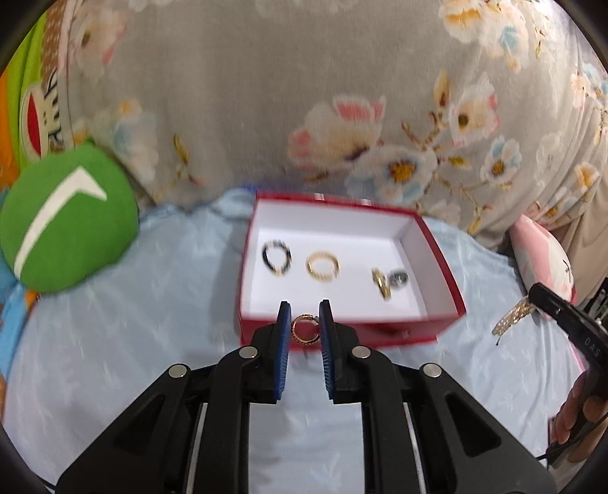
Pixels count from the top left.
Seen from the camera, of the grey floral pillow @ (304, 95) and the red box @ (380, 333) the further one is the grey floral pillow.
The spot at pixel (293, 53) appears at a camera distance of 28.1 centimetres.
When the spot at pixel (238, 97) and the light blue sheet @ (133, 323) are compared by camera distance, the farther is the spot at pixel (238, 97).
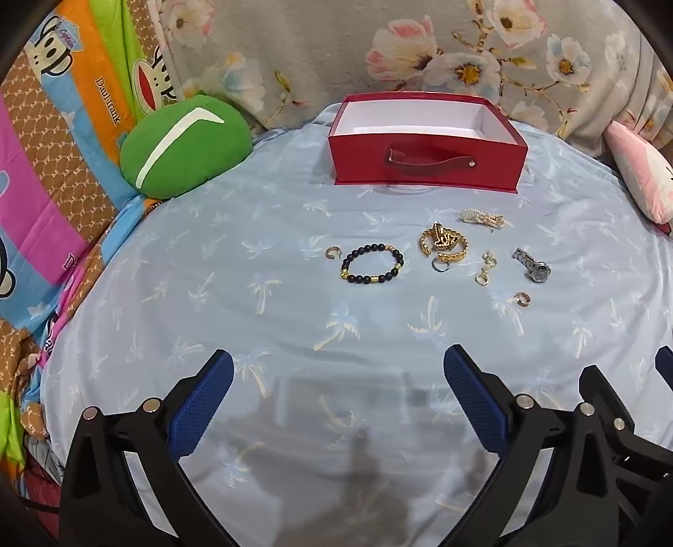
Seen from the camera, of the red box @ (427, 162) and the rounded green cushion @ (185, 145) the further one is the rounded green cushion.
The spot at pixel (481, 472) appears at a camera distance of 12.8 centimetres.
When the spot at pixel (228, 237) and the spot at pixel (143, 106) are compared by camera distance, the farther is the spot at pixel (143, 106).
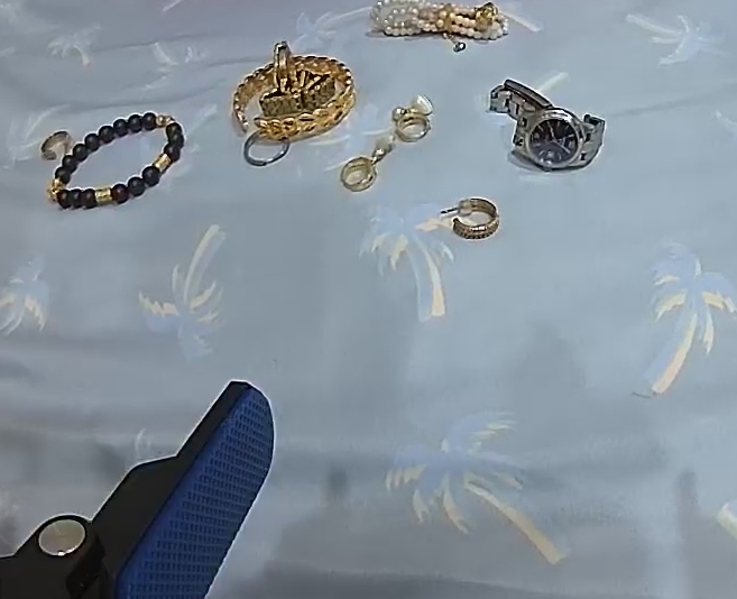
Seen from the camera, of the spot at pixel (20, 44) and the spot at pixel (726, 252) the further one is the spot at pixel (20, 44).
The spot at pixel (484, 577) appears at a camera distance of 18.0 centimetres.
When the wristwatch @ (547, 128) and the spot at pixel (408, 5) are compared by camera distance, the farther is the spot at pixel (408, 5).
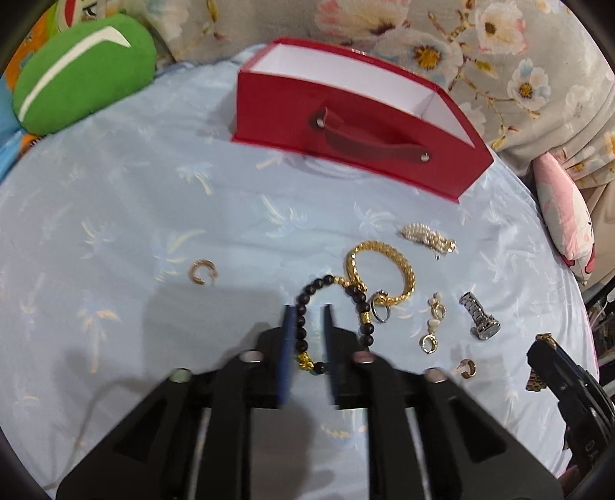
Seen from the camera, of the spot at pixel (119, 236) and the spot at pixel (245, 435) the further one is the spot at pixel (119, 236).
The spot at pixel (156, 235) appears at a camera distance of 15.6 centimetres.
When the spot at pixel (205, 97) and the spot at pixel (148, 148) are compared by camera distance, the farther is the spot at pixel (205, 97).
